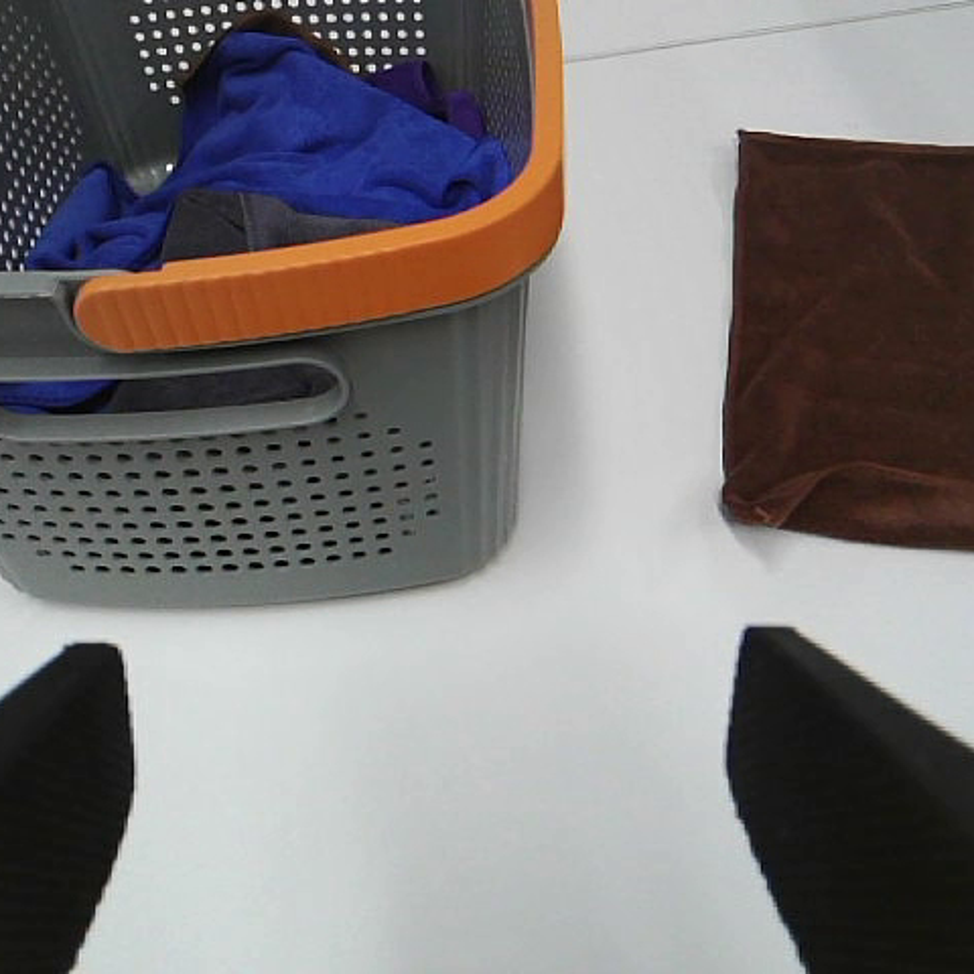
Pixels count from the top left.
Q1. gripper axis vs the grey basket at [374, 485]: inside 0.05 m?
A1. no

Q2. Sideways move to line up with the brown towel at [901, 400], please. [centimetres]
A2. Probably 23.0 cm to the right.

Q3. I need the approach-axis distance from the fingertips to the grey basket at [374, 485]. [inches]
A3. About 9.2 in along the axis.

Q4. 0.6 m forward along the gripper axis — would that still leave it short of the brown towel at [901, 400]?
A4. no

